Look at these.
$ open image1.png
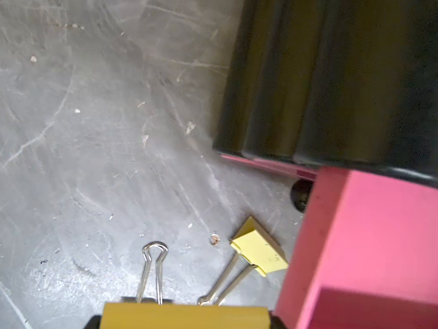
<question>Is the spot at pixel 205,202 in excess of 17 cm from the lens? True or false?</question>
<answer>True</answer>
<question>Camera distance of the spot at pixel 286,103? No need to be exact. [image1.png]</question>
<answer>I'd estimate 18 cm.</answer>
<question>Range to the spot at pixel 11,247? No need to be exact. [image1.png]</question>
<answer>Roughly 22 cm.</answer>
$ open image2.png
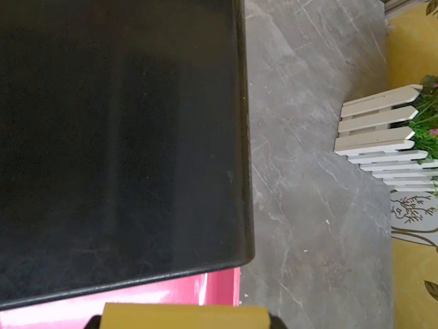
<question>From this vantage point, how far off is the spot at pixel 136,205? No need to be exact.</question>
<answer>Roughly 16 cm from the viewpoint.</answer>
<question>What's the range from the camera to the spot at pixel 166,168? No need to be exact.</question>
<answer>Its depth is about 17 cm.</answer>
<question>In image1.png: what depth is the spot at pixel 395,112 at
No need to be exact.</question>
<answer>12 cm, roughly.</answer>
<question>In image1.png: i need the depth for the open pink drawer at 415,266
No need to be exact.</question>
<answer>It's about 20 cm away.</answer>
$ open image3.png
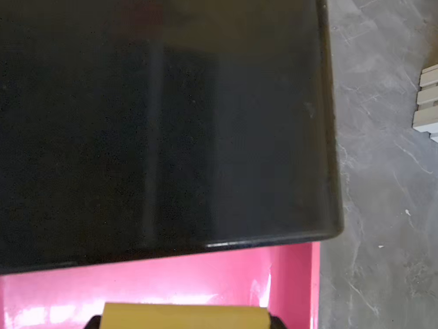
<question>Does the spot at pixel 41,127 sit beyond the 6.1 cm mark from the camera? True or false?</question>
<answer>True</answer>
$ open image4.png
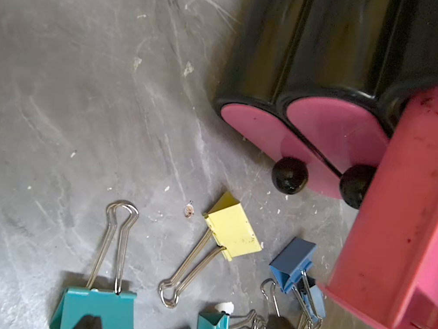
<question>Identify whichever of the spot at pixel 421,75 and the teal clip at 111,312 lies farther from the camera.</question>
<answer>The teal clip at 111,312 is further away.</answer>
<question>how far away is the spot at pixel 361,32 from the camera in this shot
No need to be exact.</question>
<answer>About 16 cm.</answer>
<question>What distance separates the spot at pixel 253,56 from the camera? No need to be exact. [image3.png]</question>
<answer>About 13 cm from the camera.</answer>
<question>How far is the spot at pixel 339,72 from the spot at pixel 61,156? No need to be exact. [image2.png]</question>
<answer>Best guess: 55 cm.</answer>
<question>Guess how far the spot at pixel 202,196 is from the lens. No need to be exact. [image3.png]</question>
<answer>The depth is 12 cm.</answer>
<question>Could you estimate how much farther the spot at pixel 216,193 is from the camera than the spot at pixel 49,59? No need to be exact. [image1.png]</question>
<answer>That's about 6 cm.</answer>
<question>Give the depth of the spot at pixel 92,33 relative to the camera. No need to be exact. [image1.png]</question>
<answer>About 24 cm.</answer>
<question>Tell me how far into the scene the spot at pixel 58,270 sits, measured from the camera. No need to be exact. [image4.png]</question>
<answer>It's 17 cm away.</answer>
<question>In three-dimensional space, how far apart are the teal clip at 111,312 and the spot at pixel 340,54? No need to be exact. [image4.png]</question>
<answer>Roughly 20 cm in a straight line.</answer>
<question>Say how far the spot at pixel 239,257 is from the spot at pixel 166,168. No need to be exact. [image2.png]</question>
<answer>My estimate is 8 cm.</answer>
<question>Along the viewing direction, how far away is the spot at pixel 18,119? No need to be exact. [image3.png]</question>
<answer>That's 9 cm.</answer>
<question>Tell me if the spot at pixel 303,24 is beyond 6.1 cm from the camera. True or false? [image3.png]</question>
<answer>True</answer>
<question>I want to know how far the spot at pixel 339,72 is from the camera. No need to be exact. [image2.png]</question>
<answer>Approximately 58 cm.</answer>
